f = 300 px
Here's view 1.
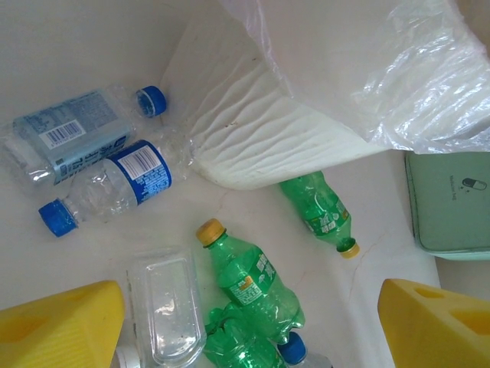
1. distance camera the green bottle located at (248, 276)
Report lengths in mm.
about 317 millimetres
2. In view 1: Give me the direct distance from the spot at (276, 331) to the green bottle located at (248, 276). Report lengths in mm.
about 73 millimetres
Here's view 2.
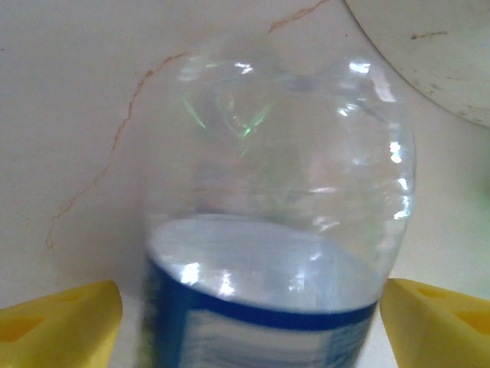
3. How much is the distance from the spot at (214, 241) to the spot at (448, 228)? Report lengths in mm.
about 101 millimetres
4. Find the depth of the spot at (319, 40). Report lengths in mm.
about 104 millimetres
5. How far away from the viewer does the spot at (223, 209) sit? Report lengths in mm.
about 103 millimetres
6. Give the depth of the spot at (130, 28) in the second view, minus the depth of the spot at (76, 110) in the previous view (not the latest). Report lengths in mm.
-173 millimetres
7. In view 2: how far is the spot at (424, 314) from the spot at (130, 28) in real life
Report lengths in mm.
about 113 millimetres
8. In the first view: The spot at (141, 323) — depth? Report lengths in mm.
about 253 millimetres
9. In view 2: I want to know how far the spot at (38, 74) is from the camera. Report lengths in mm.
about 87 millimetres
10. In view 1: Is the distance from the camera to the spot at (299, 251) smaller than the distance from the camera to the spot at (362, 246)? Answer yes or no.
yes
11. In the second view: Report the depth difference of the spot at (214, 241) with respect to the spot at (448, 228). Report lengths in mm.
about -32 millimetres
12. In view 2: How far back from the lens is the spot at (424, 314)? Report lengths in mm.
about 72 millimetres
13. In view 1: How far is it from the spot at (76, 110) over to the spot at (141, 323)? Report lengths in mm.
about 194 millimetres
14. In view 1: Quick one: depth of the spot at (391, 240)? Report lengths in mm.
about 590 millimetres
